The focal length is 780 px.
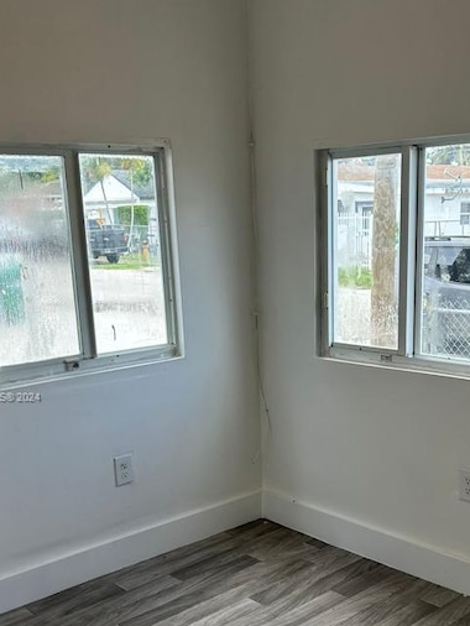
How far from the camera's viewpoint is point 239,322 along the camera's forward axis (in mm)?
3729

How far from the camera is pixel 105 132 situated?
10.5 feet

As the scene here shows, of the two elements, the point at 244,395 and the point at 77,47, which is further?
the point at 244,395

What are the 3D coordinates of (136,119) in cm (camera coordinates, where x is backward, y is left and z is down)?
(-330, 40, -78)

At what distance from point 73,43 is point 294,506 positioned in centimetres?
222

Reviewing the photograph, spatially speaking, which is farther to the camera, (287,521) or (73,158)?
(287,521)

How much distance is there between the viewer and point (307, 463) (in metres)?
3.62

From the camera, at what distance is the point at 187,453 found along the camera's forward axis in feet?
11.7

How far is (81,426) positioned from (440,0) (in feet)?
6.93

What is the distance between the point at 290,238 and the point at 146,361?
851 mm

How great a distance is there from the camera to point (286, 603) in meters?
2.98

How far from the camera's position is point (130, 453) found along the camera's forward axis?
3.36m

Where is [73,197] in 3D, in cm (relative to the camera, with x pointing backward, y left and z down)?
(-317, 63, -45)

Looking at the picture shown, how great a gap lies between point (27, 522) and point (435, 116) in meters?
2.21

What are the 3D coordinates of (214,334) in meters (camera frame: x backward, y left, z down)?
(-3.63, 0.09, 0.10)

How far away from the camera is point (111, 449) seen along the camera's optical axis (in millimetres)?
3305

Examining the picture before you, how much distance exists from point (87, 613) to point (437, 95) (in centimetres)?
237

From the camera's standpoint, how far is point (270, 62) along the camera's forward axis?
11.7 feet

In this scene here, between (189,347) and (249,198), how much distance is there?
0.76 metres

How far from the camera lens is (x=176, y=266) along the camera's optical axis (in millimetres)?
3476
